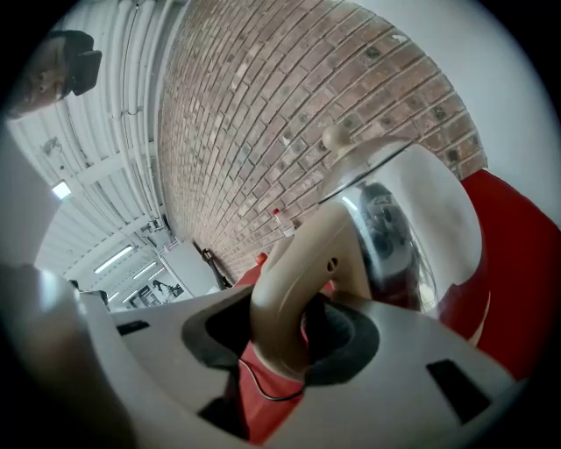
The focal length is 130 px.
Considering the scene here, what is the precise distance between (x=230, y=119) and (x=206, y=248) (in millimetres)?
1707

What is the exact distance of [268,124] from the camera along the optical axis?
415 mm

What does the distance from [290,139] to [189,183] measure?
3.370 ft

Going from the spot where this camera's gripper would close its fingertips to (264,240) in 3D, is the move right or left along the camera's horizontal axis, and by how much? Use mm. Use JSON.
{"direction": "left", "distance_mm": 90}

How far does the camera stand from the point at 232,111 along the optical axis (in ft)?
1.477

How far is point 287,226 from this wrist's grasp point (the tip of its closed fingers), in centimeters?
45.8

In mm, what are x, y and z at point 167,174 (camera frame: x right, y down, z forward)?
(-1373, -610, 1278)

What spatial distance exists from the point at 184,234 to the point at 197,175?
192.3 cm

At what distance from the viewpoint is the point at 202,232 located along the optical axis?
1444 mm

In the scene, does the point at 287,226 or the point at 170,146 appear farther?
the point at 170,146

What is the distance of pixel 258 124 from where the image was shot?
431mm

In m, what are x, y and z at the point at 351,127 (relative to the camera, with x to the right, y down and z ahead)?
(0.197, -0.270, 0.294)

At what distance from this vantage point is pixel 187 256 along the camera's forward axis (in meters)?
1.733

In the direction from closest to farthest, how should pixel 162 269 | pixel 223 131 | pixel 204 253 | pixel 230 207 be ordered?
pixel 223 131, pixel 230 207, pixel 204 253, pixel 162 269

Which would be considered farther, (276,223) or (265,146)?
(276,223)

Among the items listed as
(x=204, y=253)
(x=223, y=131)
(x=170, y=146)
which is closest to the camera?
(x=223, y=131)

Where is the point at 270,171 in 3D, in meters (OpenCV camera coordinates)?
(-0.040, -0.219, 0.522)

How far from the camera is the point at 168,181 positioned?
1.358 metres

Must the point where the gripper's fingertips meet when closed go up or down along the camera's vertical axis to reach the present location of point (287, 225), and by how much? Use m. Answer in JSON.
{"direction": "up", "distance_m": 0.048}

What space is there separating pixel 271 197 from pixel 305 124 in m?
0.328

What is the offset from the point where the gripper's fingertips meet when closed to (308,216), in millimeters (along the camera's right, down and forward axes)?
(121, -88, 428)

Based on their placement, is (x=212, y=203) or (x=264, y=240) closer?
(x=264, y=240)

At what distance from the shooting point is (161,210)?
222.0cm

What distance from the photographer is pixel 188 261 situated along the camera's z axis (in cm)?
170.9

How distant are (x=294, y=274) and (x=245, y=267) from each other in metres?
1.246

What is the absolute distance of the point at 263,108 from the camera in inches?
15.17

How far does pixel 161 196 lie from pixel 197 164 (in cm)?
206.2
